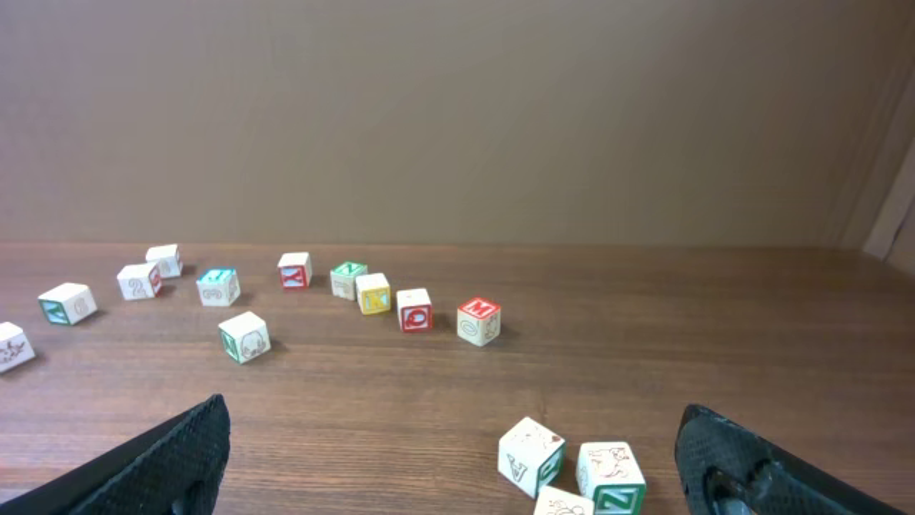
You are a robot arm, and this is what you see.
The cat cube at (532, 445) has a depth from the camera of 28.9 centimetres.
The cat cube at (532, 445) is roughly 4.2 centimetres across.
